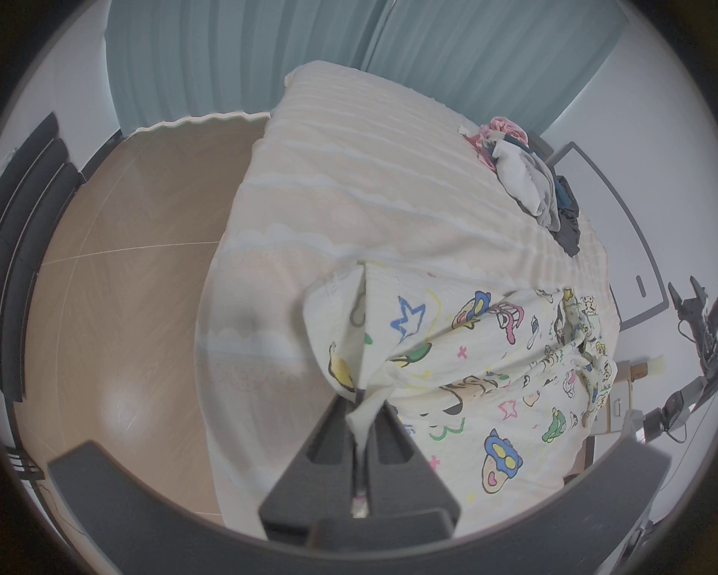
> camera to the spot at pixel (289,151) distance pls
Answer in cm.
18.8cm.
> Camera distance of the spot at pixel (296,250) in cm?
13.7cm.
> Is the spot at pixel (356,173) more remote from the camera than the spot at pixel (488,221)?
No.
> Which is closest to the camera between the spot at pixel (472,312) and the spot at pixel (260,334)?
The spot at pixel (260,334).
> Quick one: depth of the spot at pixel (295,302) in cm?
12.1cm.
